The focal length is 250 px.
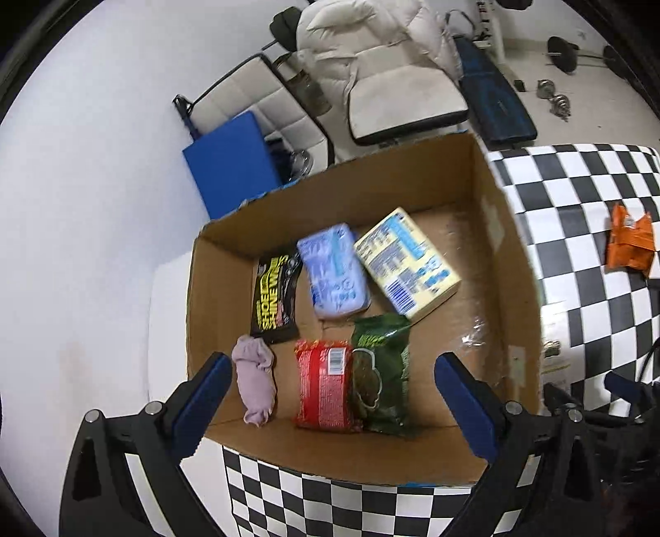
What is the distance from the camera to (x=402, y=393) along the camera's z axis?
0.681 feet

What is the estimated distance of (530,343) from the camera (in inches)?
5.15

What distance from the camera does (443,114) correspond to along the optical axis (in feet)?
2.064

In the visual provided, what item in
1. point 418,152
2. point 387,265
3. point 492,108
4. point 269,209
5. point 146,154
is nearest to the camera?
point 418,152

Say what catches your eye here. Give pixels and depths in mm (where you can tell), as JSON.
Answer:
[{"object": "rolled lilac cloth", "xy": [253, 381], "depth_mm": 285}, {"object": "pale blue pack", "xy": [333, 276], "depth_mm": 272}, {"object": "red packet", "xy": [325, 388], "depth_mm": 244}, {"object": "cream puffer jacket", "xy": [363, 37]}, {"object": "dark green packet", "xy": [381, 371], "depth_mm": 213}, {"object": "black-and-yellow shoe shine wipes pouch", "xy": [275, 299], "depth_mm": 315}]

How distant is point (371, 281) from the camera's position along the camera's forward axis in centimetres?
28.5

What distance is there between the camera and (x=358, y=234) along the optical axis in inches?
11.78

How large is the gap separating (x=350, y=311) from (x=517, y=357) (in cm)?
17.0

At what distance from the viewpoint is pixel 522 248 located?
131 mm

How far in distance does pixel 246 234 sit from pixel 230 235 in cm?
2.2

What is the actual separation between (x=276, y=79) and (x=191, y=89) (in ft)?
1.489

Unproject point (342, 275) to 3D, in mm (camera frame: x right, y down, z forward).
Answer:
(13, -5, 268)

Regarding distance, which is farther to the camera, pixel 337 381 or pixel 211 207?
pixel 211 207

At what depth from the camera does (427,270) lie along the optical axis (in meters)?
0.209

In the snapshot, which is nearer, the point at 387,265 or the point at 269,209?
the point at 387,265

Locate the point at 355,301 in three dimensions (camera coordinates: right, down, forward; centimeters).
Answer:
(2.6, 2.2, 25.8)

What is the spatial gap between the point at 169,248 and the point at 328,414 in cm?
73.1

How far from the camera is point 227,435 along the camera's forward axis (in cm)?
22.5
